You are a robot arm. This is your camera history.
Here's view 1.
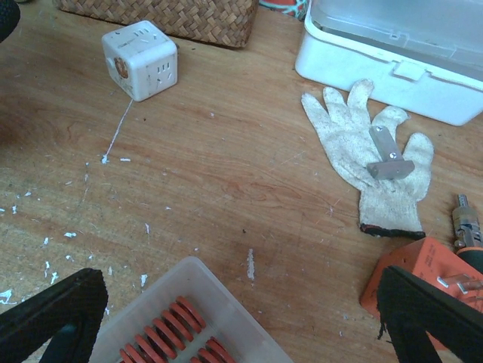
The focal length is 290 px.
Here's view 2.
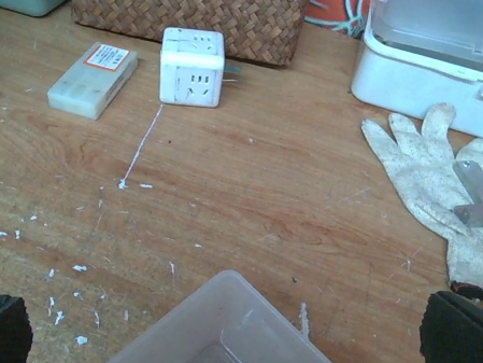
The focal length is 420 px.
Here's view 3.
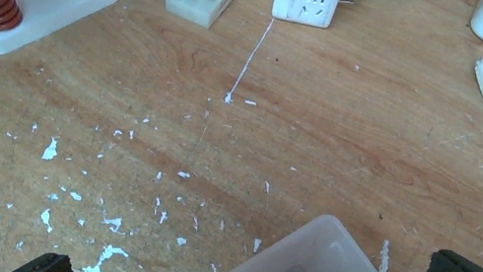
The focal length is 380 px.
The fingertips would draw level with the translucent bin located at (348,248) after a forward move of 8.1cm.
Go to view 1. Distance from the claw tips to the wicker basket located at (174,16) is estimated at 36.6cm.
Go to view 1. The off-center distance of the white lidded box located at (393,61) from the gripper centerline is 17.6cm to the right.
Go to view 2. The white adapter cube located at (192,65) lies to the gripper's left.
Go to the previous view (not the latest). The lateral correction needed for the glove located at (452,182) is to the right.
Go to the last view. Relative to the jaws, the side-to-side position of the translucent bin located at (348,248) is 5.1cm to the right.
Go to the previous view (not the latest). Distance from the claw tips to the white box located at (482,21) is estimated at 39.1cm.
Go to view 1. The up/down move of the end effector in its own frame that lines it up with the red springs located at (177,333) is 11.4cm down.
